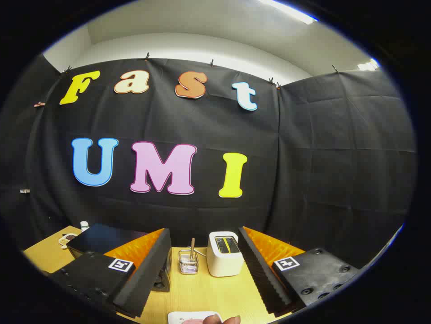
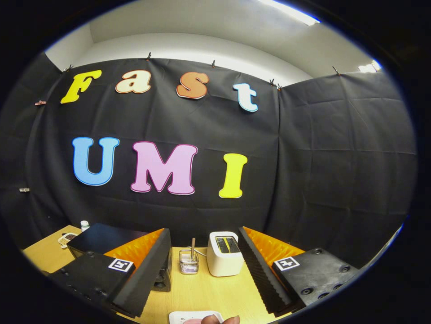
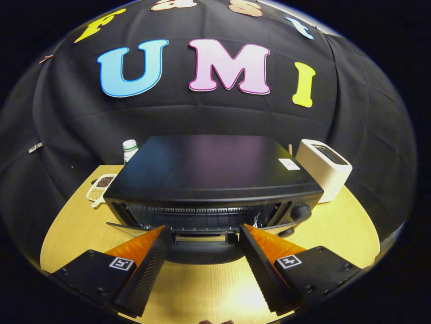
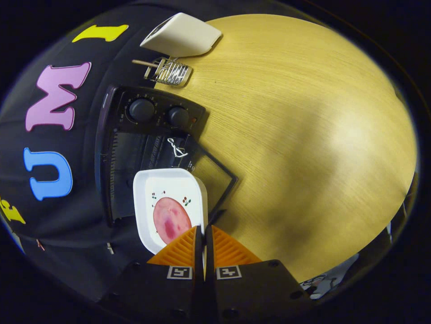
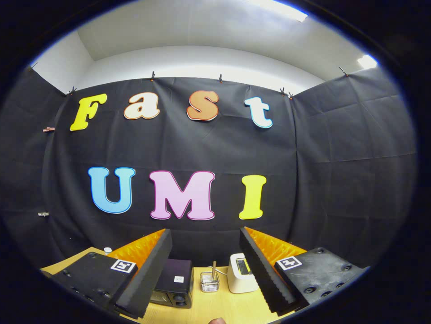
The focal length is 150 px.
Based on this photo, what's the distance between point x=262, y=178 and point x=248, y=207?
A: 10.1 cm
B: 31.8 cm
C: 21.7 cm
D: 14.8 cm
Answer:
C: 21.7 cm
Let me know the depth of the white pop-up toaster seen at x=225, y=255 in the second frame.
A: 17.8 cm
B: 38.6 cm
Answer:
B: 38.6 cm
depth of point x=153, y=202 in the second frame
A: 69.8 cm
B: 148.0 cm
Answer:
A: 69.8 cm
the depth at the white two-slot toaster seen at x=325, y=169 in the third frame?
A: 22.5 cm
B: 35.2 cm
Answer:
B: 35.2 cm
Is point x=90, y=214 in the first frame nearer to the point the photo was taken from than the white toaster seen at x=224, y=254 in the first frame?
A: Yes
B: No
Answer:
B: No
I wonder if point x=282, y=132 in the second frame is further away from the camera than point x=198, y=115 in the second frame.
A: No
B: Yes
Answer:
B: Yes
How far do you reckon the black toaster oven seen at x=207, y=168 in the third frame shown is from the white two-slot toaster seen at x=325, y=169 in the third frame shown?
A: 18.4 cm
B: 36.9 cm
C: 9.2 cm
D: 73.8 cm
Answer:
B: 36.9 cm
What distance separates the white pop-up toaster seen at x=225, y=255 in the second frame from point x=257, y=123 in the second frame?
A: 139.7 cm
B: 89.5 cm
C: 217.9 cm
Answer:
B: 89.5 cm
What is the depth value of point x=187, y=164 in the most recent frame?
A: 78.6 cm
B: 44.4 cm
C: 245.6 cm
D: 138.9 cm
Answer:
A: 78.6 cm
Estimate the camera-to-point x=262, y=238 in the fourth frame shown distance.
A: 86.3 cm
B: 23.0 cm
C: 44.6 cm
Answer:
B: 23.0 cm
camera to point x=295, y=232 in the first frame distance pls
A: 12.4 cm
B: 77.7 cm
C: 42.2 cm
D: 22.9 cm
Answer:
B: 77.7 cm
